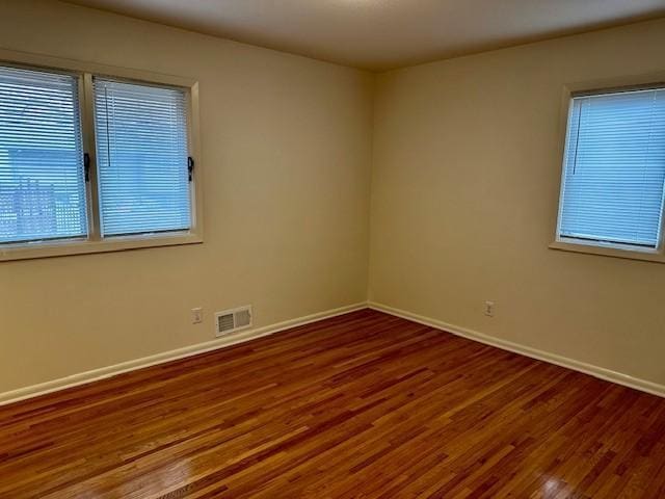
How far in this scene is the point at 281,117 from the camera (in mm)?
3994

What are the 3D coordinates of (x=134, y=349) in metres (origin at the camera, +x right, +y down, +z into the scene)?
(-1.48, 0.75, 3.39)

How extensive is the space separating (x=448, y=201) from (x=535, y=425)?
83.4 inches

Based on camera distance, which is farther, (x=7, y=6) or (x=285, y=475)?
(x=7, y=6)

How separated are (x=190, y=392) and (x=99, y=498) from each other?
1032 mm

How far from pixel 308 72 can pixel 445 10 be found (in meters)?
1.59

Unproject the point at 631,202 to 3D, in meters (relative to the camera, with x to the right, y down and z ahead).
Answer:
(2.08, -0.33, 3.17)

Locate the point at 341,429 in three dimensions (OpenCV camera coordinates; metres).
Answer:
(0.05, 1.04, 2.64)

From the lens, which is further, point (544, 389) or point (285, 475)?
point (544, 389)

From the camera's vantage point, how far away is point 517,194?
3.72m

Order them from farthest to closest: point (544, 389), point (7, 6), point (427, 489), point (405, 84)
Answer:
1. point (405, 84)
2. point (544, 389)
3. point (7, 6)
4. point (427, 489)

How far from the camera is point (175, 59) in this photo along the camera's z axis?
3.32 meters

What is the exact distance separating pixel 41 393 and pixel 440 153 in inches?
144

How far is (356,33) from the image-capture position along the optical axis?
3.36 metres

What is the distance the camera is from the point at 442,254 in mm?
4316

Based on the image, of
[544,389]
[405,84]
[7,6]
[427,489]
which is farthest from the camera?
[405,84]

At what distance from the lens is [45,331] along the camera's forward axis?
2990 millimetres

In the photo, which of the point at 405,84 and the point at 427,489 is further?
the point at 405,84

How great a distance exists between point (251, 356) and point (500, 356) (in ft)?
6.70

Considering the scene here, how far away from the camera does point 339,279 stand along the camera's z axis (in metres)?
4.75

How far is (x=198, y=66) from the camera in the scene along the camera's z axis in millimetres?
3443

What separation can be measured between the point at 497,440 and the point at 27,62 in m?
3.53

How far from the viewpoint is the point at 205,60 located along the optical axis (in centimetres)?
347
